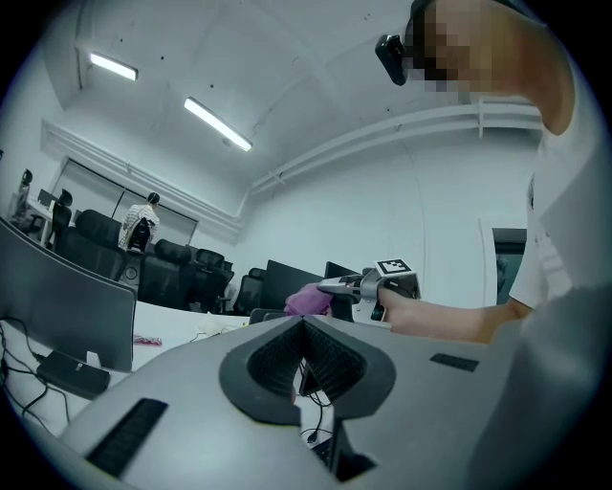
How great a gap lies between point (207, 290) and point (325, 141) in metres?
2.854

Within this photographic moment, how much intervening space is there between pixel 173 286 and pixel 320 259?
1612mm

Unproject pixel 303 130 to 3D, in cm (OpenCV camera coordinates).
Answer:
(0.4, -196.0, 210.1)

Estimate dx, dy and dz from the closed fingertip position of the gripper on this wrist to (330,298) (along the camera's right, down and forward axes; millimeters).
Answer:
(51, 64, 194)

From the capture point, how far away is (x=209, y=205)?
8.164ft

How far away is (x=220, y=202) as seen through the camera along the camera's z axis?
10.087 ft

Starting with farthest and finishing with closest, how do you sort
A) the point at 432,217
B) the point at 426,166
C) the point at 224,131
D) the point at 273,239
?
the point at 273,239 > the point at 224,131 > the point at 426,166 > the point at 432,217

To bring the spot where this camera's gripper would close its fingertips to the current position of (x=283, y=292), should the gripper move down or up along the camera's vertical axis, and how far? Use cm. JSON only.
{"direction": "down", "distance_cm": 19.5}

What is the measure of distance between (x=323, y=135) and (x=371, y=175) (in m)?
1.183

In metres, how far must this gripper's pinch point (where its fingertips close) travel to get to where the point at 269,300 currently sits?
0.612

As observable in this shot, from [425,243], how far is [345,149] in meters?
1.476

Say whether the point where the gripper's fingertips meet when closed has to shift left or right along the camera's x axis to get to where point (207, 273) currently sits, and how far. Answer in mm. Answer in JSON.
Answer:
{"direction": "left", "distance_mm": 1003}

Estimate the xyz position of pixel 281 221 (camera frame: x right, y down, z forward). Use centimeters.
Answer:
(-40.4, -43.3, 264.0)

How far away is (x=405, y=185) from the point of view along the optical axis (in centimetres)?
134.6

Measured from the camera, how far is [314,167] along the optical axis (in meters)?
2.609

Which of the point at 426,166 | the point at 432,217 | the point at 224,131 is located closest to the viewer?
the point at 432,217

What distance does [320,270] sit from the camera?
5.671ft

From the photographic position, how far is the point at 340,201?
6.203 feet

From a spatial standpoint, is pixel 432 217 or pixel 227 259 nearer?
pixel 432 217

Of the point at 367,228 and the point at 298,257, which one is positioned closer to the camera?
the point at 367,228

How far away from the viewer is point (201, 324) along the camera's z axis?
2.194 ft

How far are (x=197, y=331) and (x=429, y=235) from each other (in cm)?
183.9

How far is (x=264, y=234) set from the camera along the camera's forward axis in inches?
113.11

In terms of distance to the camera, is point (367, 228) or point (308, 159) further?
point (308, 159)

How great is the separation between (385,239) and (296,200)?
1.732 m

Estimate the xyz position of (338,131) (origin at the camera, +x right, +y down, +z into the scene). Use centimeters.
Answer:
(58.3, -185.9, 198.0)

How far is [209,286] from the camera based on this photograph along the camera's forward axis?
4.495ft
